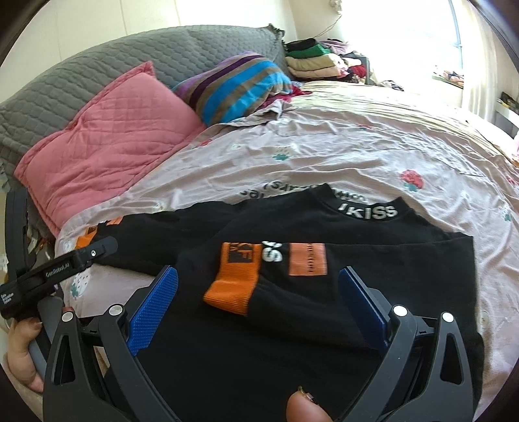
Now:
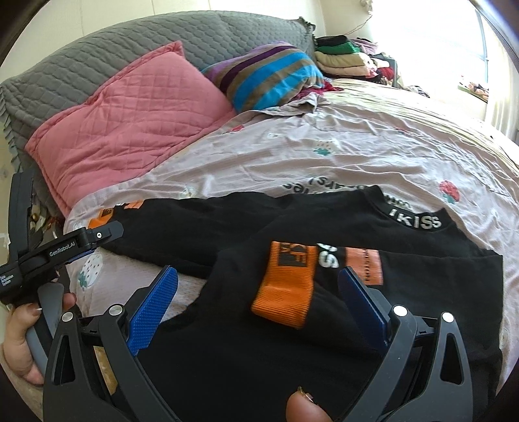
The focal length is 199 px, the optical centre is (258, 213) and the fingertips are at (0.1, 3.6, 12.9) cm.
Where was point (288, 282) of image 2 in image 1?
[235, 276]
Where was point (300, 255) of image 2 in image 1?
[247, 252]
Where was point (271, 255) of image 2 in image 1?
[222, 254]
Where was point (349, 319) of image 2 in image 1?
[291, 306]
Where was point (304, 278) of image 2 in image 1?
[249, 272]
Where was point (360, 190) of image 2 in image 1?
[309, 189]
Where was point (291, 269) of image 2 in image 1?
[238, 265]
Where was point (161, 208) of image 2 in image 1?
[137, 222]
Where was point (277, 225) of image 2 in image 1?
[230, 229]
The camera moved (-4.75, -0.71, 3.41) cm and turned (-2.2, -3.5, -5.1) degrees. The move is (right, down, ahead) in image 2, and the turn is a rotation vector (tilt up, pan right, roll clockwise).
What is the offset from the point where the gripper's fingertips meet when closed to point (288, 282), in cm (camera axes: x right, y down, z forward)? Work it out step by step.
In image 1: (235, 276)
Lens distortion: small
With the camera's turn undone = (235, 276) rotated by (2.2, 3.5, 5.1) degrees = (242, 266)
Disparity in x = 242 − 288 = -46 px
Pixels from centre = 242 − 258 = -16 px
Depth = (focal length × move right − pixels from centre × move ahead) / disparity = (199 × (-4.75) − (-16) × 3.41) / (-46) = (-945.25 − (-54.56)) / (-46) = -890.69 / (-46) = 19.4 cm
Right of the camera ≈ 3.1 cm
Down from the camera ≈ 7.1 cm
Offset = (right, down, depth) − fingertips = (3.1, 7.1, 19.4) − (0.1, 3.6, 12.9) = (3.0, 3.5, 6.5) cm
Is that point where the fingertips would close? no
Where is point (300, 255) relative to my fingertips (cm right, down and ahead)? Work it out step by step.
In image 1: (247, 252)
Lens distortion: small
With the camera's turn undone = (247, 252) rotated by (2.2, 3.5, 5.1) degrees = (256, 243)
Disparity in x = 256 − 300 = -44 px
Pixels from centre = 256 − 258 = -2 px
Depth = (focal length × move right − pixels from centre × move ahead) / disparity = (199 × (-4.75) − (-2) × 3.41) / (-44) = (-945.25 − (-6.82)) / (-44) = -938.43 / (-44) = 21.3 cm
Right of the camera ≈ 4.7 cm
Down from the camera ≈ 4.7 cm
Offset = (right, down, depth) − fingertips = (4.7, 4.7, 21.3) − (0.1, 3.6, 12.9) = (4.6, 1.1, 8.4) cm
Is that point where the fingertips would close? no
